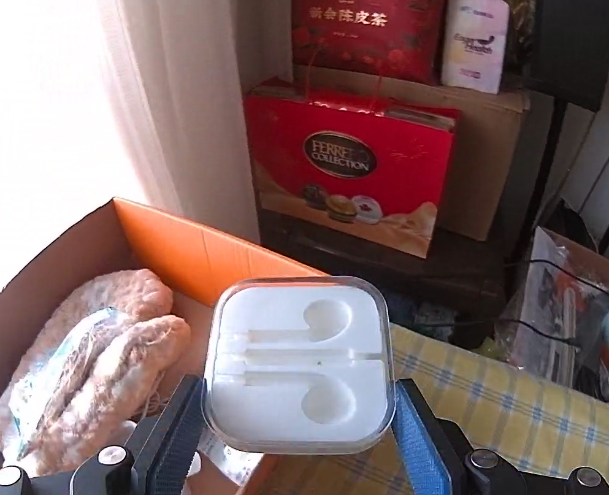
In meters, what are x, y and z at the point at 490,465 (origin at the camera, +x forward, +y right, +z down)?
(0.066, 0.042, 0.047)

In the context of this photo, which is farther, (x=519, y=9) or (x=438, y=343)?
(x=519, y=9)

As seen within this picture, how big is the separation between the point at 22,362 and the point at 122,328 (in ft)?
0.418

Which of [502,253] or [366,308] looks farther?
[502,253]

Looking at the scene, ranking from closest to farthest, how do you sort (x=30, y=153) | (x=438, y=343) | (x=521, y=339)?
1. (x=438, y=343)
2. (x=30, y=153)
3. (x=521, y=339)

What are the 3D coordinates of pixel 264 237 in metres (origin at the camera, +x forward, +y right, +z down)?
(0.697, -0.075, -0.019)

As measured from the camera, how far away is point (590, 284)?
0.488m

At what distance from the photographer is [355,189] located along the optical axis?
0.578m

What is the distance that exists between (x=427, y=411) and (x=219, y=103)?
0.421 meters

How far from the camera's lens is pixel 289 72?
0.574 m

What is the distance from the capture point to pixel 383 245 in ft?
2.062

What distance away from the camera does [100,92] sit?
0.286 m

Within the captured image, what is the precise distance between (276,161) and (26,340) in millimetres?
458

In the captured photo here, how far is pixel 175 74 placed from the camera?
0.347 metres

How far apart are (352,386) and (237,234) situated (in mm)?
467

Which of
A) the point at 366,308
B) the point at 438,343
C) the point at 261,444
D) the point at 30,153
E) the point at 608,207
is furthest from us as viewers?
the point at 608,207

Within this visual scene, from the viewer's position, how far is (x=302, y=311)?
0.125m

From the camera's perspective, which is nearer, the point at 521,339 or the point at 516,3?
the point at 521,339

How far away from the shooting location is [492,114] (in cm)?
47.6

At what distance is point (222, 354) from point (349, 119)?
0.445 m

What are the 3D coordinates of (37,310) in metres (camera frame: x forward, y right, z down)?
(0.267, -0.233, 0.049)

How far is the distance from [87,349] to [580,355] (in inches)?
23.03

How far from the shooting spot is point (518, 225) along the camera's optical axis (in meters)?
0.760
